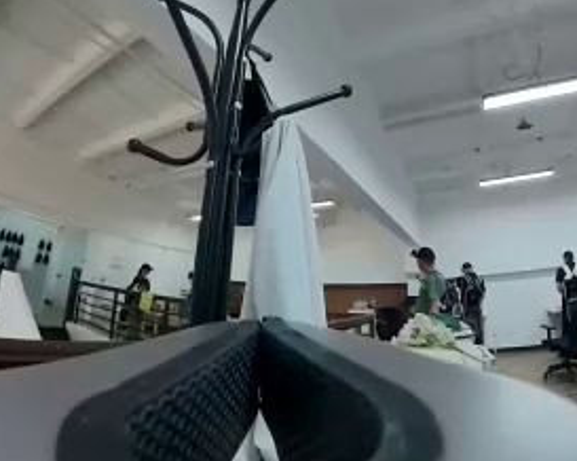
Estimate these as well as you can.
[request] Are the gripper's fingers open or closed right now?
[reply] Closed, or nearly so
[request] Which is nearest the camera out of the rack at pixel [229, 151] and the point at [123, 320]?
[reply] rack at pixel [229, 151]
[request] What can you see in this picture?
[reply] Beyond the gripper's dark fingers, a black coat stand with a white cloth hanging on it stands in a large white-walled room where several people are standing in the background.
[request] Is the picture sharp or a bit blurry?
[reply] A bit blurry
